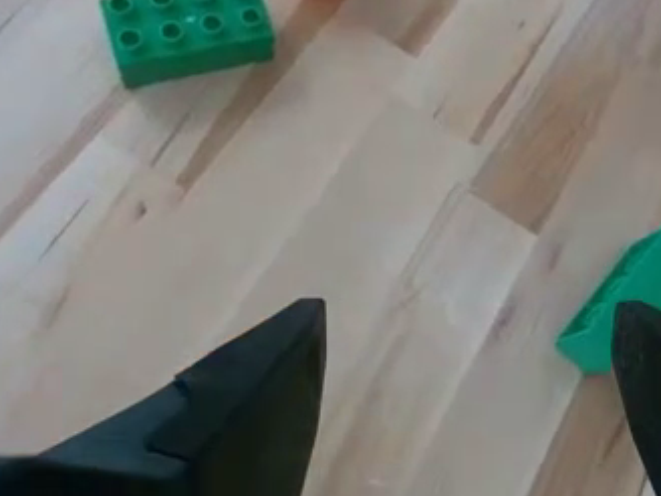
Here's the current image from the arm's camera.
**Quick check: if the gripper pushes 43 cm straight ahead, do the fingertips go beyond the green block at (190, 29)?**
Yes.

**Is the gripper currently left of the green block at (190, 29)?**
No.

